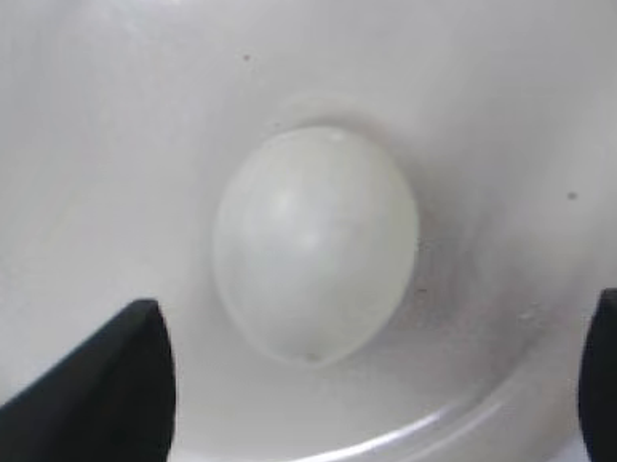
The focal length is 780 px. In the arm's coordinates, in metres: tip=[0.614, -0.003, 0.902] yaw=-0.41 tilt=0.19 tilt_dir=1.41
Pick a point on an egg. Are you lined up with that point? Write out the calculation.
Egg: pixel (317, 243)
Where the gripper would land: (393, 202)
Error right in the image ≈ -0.021 m
Error up in the image ≈ -0.014 m
Image right, in the arm's axes = (cos(yaw), sin(yaw)) = (cos(-0.41), sin(-0.41)) = (0.917, -0.399)
Image up, in the arm's axes = (-sin(yaw), cos(yaw)) = (0.399, 0.917)
Move = error right × image right + error up × image up = -0.021 × (0.917, -0.399) + (-0.014) × (0.399, 0.917) = (-0.025, -0.004) m
Goal = tip + move = (0.614, -0.003) + (-0.025, -0.004) = (0.589, -0.007) m
Distance to move = √((-0.025)² + (-0.004)²) = 0.025 m
Lined up (within 0.02 m)? 0.025 ≥ 0.02, so no
